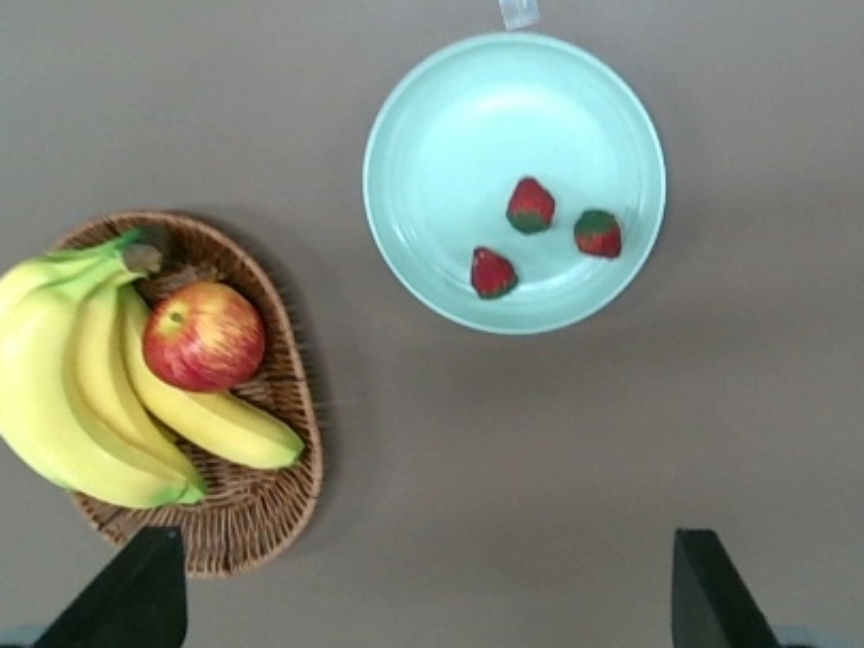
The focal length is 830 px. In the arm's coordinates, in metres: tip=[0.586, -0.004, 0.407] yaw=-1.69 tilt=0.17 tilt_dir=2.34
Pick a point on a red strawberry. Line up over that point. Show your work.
Red strawberry: pixel (532, 203)
Going straight down, the gripper lands at: (533, 197)
Error right in the image ≈ -0.001 m
Error up in the image ≈ -0.004 m
Image right, in the arm's axes = (cos(yaw), sin(yaw)) = (cos(-1.69), sin(-1.69)) = (-0.119, -0.993)
Image up, in the arm's axes = (-sin(yaw), cos(yaw)) = (0.993, -0.119)
Move = error right · image right + error up · image up = -0.001 · (-0.119, -0.993) + (-0.004) · (0.993, -0.119) = (-0.004, 0.001) m
Goal = tip + move = (0.586, -0.004) + (-0.004, 0.001) = (0.582, -0.003) m
Length of the move = √((-0.004)² + 0.001²) = 0.004 m
Lined up already (within 0.02 m)? 0.004 < 0.02, so yes
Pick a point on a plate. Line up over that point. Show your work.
Plate: pixel (500, 107)
Going straight down, the gripper lands at: (533, 197)
Error right in the image ≈ -0.022 m
Error up in the image ≈ 0.057 m
Image right, in the arm's axes = (cos(yaw), sin(yaw)) = (cos(-1.69), sin(-1.69)) = (-0.119, -0.993)
Image up, in the arm's axes = (-sin(yaw), cos(yaw)) = (0.993, -0.119)
Move = error right · image right + error up · image up = -0.022 · (-0.119, -0.993) + 0.057 · (0.993, -0.119) = (0.059, 0.015) m
Goal = tip + move = (0.586, -0.004) + (0.059, 0.015) = (0.645, 0.011) m
Length of the move = √(0.059² + 0.015²) = 0.061 m
Lined up already (within 0.02 m)? 0.061 ≥ 0.02, so no
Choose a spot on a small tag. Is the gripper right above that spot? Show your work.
Small tag: pixel (517, 1)
Going straight down, the gripper lands at: (533, 197)
Error right in the image ≈ -0.011 m
Error up in the image ≈ 0.125 m
Image right, in the arm's axes = (cos(yaw), sin(yaw)) = (cos(-1.69), sin(-1.69)) = (-0.119, -0.993)
Image up, in the arm's axes = (-sin(yaw), cos(yaw)) = (0.993, -0.119)
Move = error right · image right + error up · image up = -0.011 · (-0.119, -0.993) + 0.125 · (0.993, -0.119) = (0.125, -0.004) m
Goal = tip + move = (0.586, -0.004) + (0.125, -0.004) = (0.711, -0.008) m
Length of the move = √(0.125² + (-0.004)²) = 0.125 m
Lined up (within 0.02 m)? 0.125 ≥ 0.02, so no
